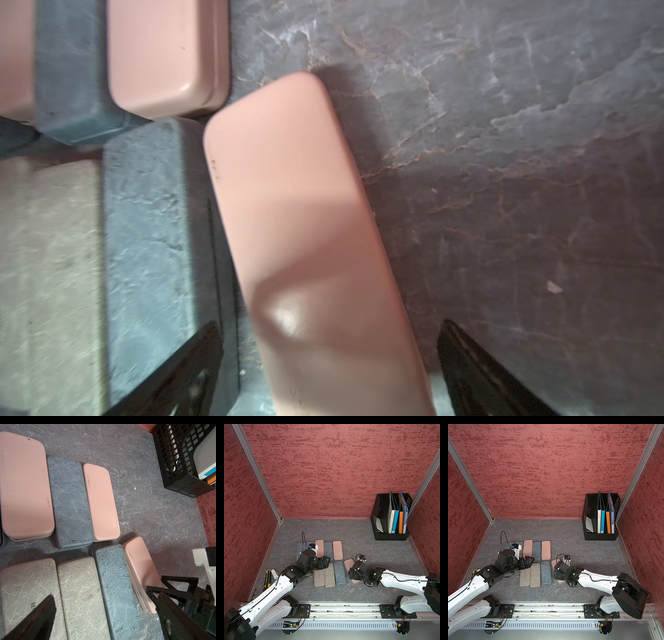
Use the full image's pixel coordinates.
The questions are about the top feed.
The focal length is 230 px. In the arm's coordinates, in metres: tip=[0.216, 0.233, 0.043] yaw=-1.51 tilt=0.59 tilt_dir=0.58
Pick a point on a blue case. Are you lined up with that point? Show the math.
Blue case: at (154, 234)
Where the gripper would land: (332, 332)
Gap right in the picture ≈ -0.098 m
Gap up in the picture ≈ 0.036 m
Picture right, in the arm's axes = (cos(yaw), sin(yaw)) = (cos(-1.51), sin(-1.51)) = (0.061, -0.998)
Picture up, in the arm's axes = (-sin(yaw), cos(yaw)) = (0.998, 0.061)
Move = gap right * picture right + gap up * picture up = -0.098 * (0.061, -0.998) + 0.036 * (0.998, 0.061) = (0.030, 0.100) m
Goal = tip + move = (0.216, 0.233) + (0.030, 0.100) = (0.246, 0.333) m
Distance to move = sqrt(0.030^2 + 0.100^2) = 0.104 m
Lined up (within 0.02 m)? 0.104 >= 0.02, so no
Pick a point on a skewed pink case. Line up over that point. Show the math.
Skewed pink case: at (295, 201)
Where the gripper would land: (332, 332)
Gap right in the picture ≈ -0.020 m
Gap up in the picture ≈ 0.052 m
Picture right, in the arm's axes = (cos(yaw), sin(yaw)) = (cos(-1.51), sin(-1.51)) = (0.061, -0.998)
Picture up, in the arm's axes = (-sin(yaw), cos(yaw)) = (0.998, 0.061)
Move = gap right * picture right + gap up * picture up = -0.020 * (0.061, -0.998) + 0.052 * (0.998, 0.061) = (0.051, 0.023) m
Goal = tip + move = (0.216, 0.233) + (0.051, 0.023) = (0.267, 0.256) m
Distance to move = sqrt(0.051^2 + 0.023^2) = 0.056 m
Lined up before moving (within 0.02 m)? 0.056 >= 0.02, so no
